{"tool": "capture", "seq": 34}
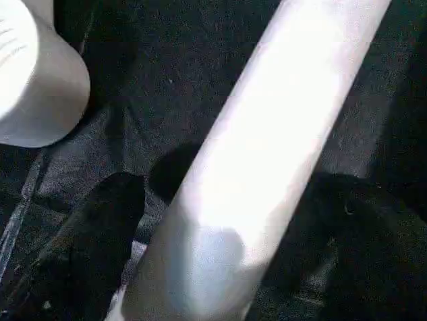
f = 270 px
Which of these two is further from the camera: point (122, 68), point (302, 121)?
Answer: point (122, 68)
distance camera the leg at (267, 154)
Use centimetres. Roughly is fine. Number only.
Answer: 8
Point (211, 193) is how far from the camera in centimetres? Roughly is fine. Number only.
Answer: 8
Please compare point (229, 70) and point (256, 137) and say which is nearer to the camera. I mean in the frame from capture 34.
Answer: point (256, 137)
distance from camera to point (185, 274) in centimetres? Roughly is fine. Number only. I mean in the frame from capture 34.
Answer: 7
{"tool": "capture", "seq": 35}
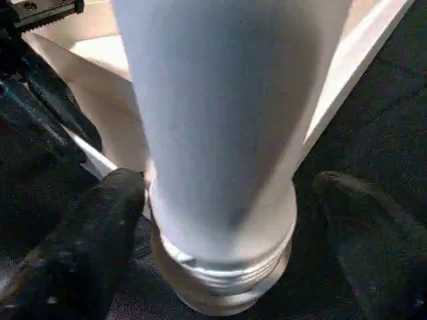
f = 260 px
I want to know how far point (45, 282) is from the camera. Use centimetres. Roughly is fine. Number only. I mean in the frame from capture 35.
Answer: 5
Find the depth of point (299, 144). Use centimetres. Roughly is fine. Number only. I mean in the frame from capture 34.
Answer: 8
